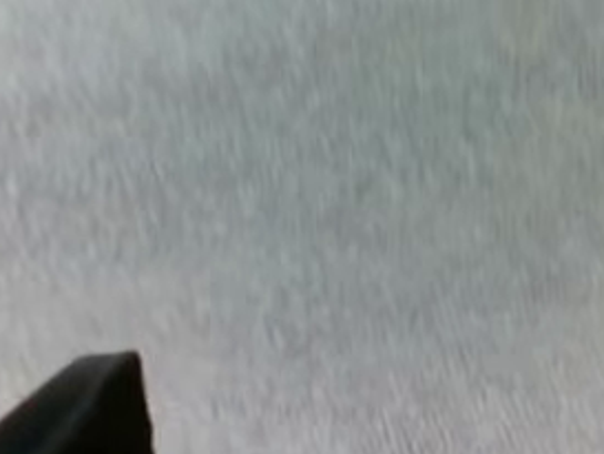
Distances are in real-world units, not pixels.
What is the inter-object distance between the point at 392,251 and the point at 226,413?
0.199 ft

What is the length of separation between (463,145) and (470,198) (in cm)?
2.0

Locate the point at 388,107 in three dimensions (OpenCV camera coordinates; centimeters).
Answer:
(2.5, -3.5, 39.5)

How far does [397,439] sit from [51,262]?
0.12 meters

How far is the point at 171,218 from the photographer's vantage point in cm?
38.8

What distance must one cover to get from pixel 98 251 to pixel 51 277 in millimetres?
14

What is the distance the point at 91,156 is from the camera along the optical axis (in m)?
0.41

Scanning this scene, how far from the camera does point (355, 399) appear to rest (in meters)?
0.34

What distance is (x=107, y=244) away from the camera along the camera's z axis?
0.39 m

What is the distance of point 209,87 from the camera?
0.42m

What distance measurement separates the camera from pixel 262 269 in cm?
36.9

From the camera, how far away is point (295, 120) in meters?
0.40

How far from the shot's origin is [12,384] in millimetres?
365

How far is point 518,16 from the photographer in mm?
406

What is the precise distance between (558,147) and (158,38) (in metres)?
0.14

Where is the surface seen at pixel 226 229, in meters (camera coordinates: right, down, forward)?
(-0.021, 0.001, 0.380)

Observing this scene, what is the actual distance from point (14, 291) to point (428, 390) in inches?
4.84

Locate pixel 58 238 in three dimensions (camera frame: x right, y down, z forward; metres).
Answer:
(-0.068, 0.003, 0.393)
